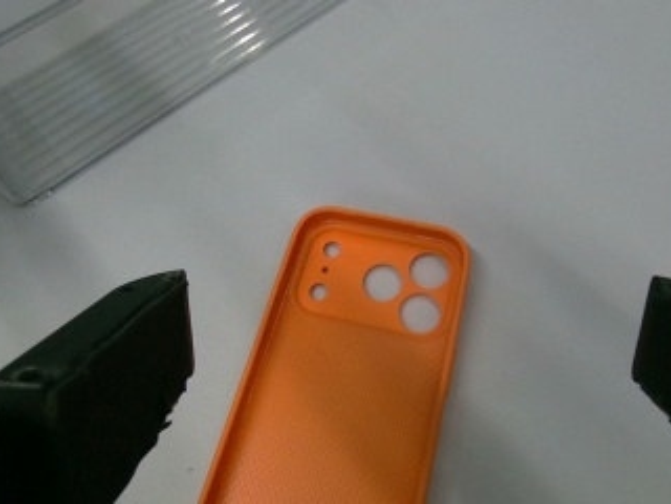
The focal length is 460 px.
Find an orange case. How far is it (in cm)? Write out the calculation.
Pixel: (334, 425)
Edge pixels: (252, 350), (445, 391)
Size in pixels = √((445 - 252)² + (391 - 350)²) = 197 px
Actual size ≈ 7.7 cm
Distance from the camera = focal length × actual size / size in pixels = 460 × 7.7 / 197 = 18.0 cm
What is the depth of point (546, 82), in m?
0.239
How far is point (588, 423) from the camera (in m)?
0.166
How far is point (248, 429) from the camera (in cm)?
17.5
